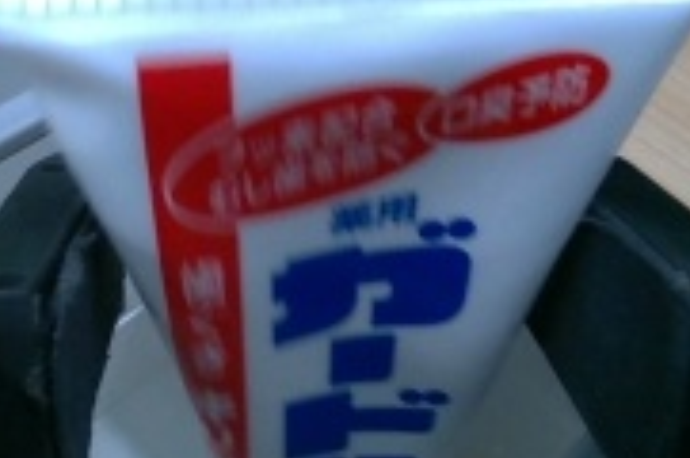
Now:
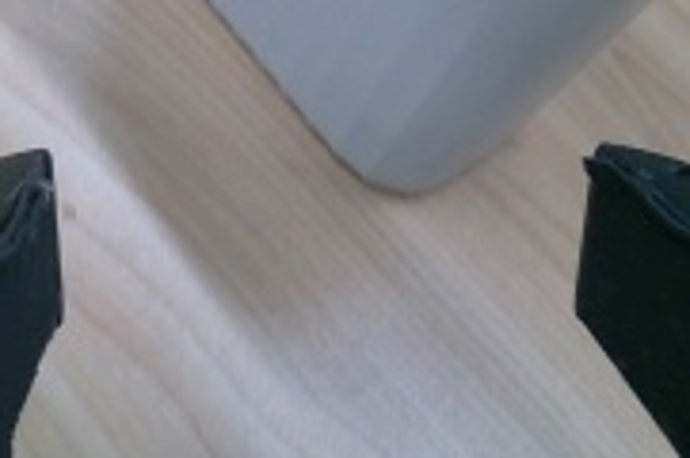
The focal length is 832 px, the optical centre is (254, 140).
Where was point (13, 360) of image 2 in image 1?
on the gripper
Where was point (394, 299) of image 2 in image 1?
out of view
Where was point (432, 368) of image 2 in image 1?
out of view
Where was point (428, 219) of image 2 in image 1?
out of view
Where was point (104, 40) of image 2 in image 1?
out of view
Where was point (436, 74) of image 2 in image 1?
out of view
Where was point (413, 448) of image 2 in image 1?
out of view
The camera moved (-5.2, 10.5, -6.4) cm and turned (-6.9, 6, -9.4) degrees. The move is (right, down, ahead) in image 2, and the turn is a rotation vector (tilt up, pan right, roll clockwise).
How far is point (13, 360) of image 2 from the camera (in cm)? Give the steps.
Same point in image 1: it moves with the camera, so can't triangulate
Depth by eye ~ 8.1 cm
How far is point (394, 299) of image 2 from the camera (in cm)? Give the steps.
Same point in image 1: out of view, so can't triangulate
Depth by eye ~ 21.1 cm
